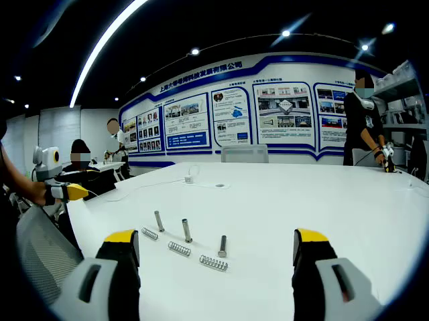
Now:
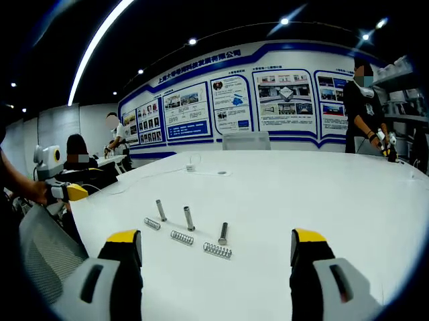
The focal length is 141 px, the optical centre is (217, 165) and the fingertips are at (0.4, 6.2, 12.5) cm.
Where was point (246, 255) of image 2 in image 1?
[244, 267]
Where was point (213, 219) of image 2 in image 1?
[211, 232]
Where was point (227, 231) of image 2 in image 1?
[226, 244]
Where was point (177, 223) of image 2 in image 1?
[175, 234]
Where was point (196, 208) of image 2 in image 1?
[194, 220]
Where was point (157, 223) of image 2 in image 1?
[154, 234]
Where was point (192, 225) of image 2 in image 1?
[189, 237]
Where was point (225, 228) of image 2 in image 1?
[224, 241]
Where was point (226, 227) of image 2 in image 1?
[225, 239]
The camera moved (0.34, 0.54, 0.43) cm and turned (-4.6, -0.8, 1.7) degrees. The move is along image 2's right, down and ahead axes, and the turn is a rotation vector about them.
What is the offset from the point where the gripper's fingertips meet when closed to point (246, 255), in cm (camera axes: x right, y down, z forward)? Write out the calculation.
In image 1: (244, 267)
Lens distortion: too large to triangulate
Depth: about 20.4 cm
Right of the camera: about 5.0 cm
Down from the camera: about 15.4 cm
From the fingertips = (right, down, depth) - fingertips = (5.0, 15.4, 20.4) - (0.4, 6.2, 12.5) = (4.6, 9.2, 7.9) cm
Between the fingers? no
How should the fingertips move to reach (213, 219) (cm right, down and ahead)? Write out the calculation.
In image 1: (211, 232)
Lens distortion: small
With the camera's turn undone = (211, 232) rotated by (4.6, 0.8, -1.7) degrees = (215, 219)
Shift in x = 215 - 213 = 2 px, too small to triangulate
Depth: about 31.9 cm
Right of the camera: about -0.9 cm
Down from the camera: about 12.8 cm
From the fingertips = (right, down, depth) - fingertips = (-0.9, 12.8, 31.9) - (0.4, 6.2, 12.5) = (-1.3, 6.6, 19.4) cm
Between the fingers? no
